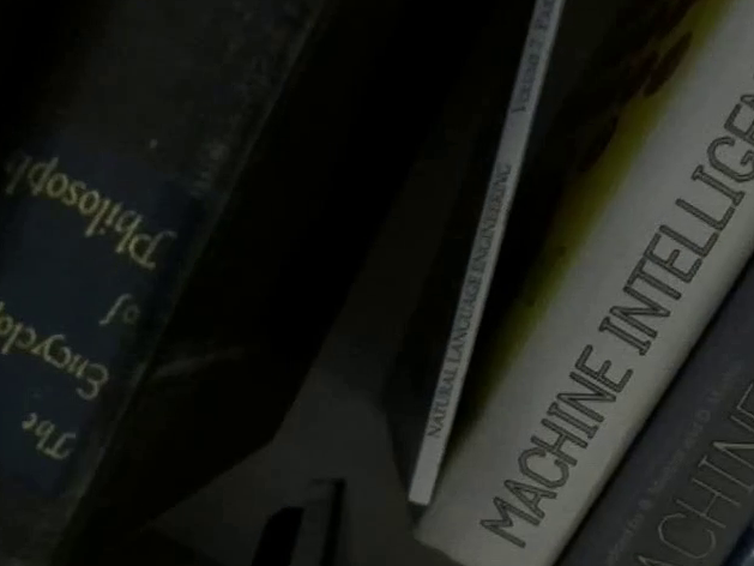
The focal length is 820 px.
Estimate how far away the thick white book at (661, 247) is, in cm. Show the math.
Actual size ≈ 5.4 cm
Opposite edges: (574, 193), (727, 289)
Size in the image = √((727 - 574)² + (289 - 193)²) = 181 px
Depth = focal length · actual size / size in the image = 820 · 5.4 / 181 = 24.5 cm
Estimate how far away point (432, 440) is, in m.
0.21
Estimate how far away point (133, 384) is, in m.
0.16
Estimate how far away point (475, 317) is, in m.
0.21
